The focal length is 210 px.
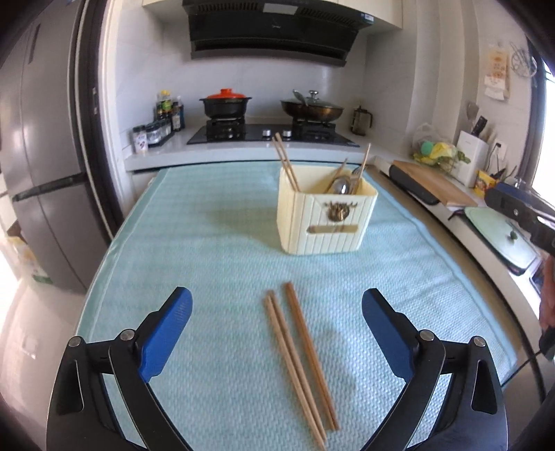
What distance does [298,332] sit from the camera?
26.5 centimetres

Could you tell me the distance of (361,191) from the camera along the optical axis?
38.4cm

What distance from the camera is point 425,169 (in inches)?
26.84

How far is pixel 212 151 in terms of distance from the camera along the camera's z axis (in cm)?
70.3

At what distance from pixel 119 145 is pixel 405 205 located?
1009 millimetres

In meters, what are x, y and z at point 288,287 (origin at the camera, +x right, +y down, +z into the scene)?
(0.020, 0.089, 0.325)

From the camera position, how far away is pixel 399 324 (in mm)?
73

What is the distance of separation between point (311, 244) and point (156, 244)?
0.988 feet

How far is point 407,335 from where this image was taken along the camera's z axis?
66 millimetres

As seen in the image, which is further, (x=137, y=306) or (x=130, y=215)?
(x=130, y=215)

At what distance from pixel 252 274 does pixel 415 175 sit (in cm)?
63.5

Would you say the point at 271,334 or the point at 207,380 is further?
the point at 271,334

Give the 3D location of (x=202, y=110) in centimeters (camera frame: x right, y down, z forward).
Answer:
(-43.4, -70.5, 107.6)

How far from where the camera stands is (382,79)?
2.944 ft

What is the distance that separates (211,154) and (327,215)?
0.54 metres

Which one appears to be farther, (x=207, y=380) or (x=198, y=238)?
(x=198, y=238)

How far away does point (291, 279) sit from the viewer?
34.2 centimetres

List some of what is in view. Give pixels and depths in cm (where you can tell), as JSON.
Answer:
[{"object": "fridge", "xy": [45, 173]}, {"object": "light blue mat", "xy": [208, 250], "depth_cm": 38.3}, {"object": "cream utensil box", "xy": [326, 222], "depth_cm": 34.6}]
